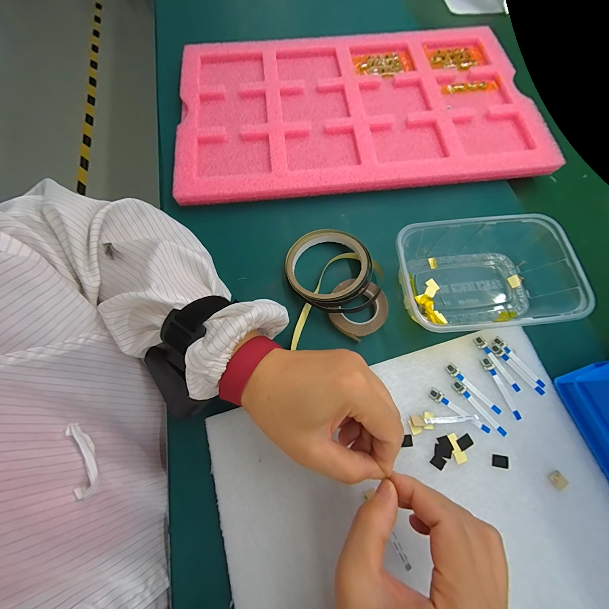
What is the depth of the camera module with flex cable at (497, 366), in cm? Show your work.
Edge pixels: (476, 337), (518, 392)
Actual span ≈ 6.9 cm
Span in the image = sqrt((518 - 476)^2 + (392 - 337)^2) = 69 px
Focal length ≈ 260 px
Distance from the camera = focal length * actual span / span in the image = 260 * 6.9 / 69 = 26.0 cm
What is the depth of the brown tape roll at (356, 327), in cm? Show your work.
Edge pixels: (352, 279), (352, 339)
Actual span ≈ 6.5 cm
Span in the image = 339 - 279 = 60 px
Distance from the camera = focal length * actual span / span in the image = 260 * 6.5 / 60 = 28.2 cm
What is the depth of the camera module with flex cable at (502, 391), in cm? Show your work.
Edge pixels: (483, 358), (521, 420)
Actual span ≈ 7.0 cm
Span in the image = sqrt((521 - 483)^2 + (420 - 358)^2) = 73 px
Distance from the camera = focal length * actual span / span in the image = 260 * 7.0 / 73 = 24.9 cm
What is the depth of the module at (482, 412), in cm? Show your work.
Edge pixels: (454, 382), (506, 436)
Actual span ≈ 7.1 cm
Span in the image = sqrt((506 - 454)^2 + (436 - 382)^2) = 75 px
Distance from the camera = focal length * actual span / span in the image = 260 * 7.1 / 75 = 24.6 cm
